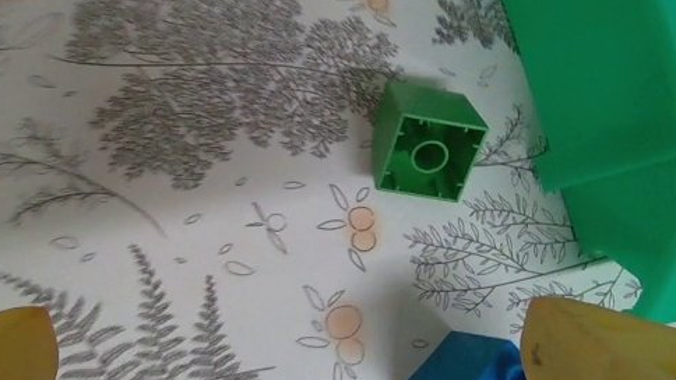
Based on this wrist cam shot, is the green bin @ 623,32 left of where the TCP is now? (yes/no) no
So how far away from us is the green lego @ 428,140 in this picture? Measure in millimetres. Digits only. 188
is the gripper right of the green lego @ 428,140
(yes/no) no
how much further does the gripper need to advance to be level with the green bin @ 623,32
Measure in millimetres. Digits only. 97
